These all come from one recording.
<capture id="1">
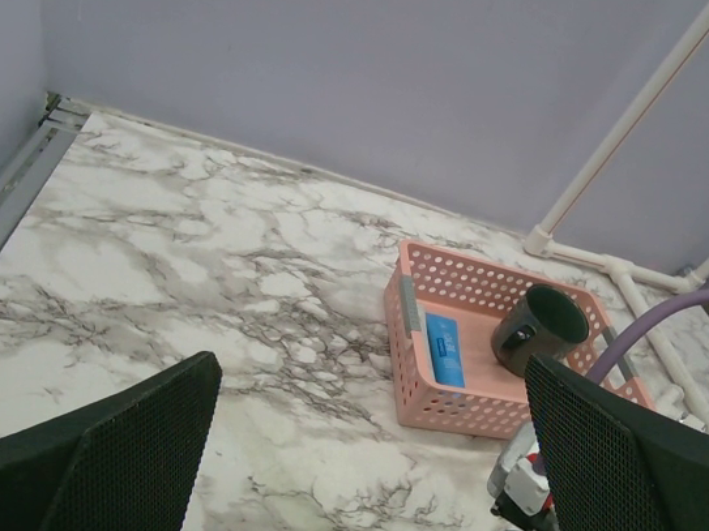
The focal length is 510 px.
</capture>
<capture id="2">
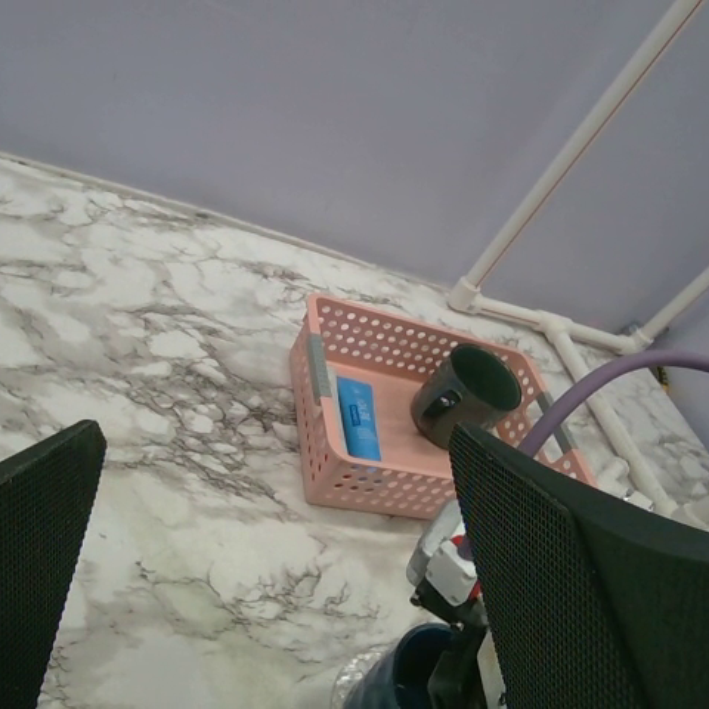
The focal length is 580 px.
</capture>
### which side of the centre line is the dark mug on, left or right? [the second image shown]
Right.

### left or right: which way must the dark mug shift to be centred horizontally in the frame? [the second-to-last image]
Left.

